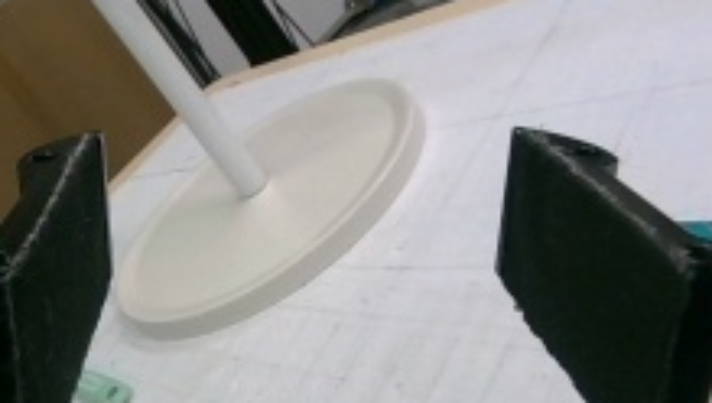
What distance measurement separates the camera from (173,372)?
1.080 ft

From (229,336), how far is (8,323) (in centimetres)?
27.1

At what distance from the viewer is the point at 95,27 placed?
80.61 inches

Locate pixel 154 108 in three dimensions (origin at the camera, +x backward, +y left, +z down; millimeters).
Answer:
(-2179, 644, -295)

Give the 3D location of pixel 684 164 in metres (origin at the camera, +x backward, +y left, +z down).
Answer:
(-0.262, -0.110, -0.013)

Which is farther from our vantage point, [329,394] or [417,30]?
[417,30]

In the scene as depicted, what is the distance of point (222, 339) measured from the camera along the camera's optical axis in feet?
1.081

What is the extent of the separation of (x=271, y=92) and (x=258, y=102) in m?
0.014

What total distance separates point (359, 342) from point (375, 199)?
8.4cm

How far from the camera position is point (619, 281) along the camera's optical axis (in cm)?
8.2

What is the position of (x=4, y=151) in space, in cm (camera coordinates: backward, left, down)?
(-182.5, 97.1, -13.6)

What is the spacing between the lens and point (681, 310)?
7.2 cm

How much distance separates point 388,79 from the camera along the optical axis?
470 millimetres

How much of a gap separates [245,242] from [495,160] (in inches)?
5.24

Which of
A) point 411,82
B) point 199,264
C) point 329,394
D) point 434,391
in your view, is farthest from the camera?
point 411,82

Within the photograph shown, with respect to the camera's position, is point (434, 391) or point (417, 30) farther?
point (417, 30)

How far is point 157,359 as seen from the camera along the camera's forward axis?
34.6cm

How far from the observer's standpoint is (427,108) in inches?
15.89

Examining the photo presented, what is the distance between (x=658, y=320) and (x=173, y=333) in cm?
30.5

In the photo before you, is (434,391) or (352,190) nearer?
(434,391)

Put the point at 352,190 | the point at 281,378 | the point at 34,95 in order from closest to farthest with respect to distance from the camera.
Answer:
the point at 281,378
the point at 352,190
the point at 34,95

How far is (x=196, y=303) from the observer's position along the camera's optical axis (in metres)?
0.347

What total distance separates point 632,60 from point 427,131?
0.102m
